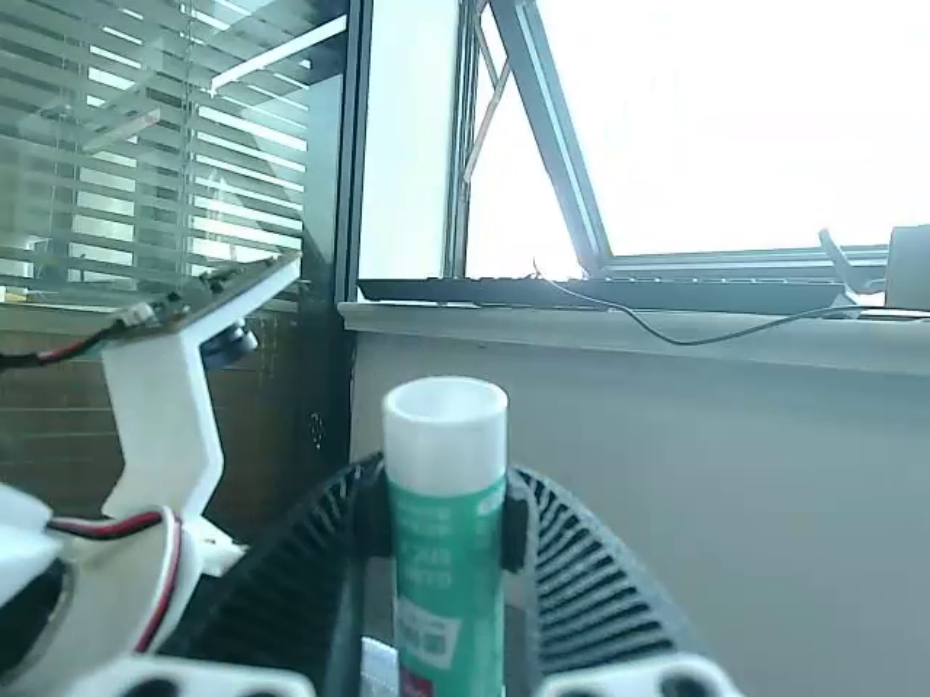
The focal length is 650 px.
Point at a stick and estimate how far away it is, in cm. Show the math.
Pixel: (443, 539)
Opposite edges: (391, 536), (502, 536)
Apparent span = 502 - 391 = 111 px
True span ≈ 1.9 cm
Depth = focal length · true span / apparent span = 650 · 1.9 / 111 = 11.1 cm
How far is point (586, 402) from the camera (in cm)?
53.9
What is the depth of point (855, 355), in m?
0.387
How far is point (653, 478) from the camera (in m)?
0.494
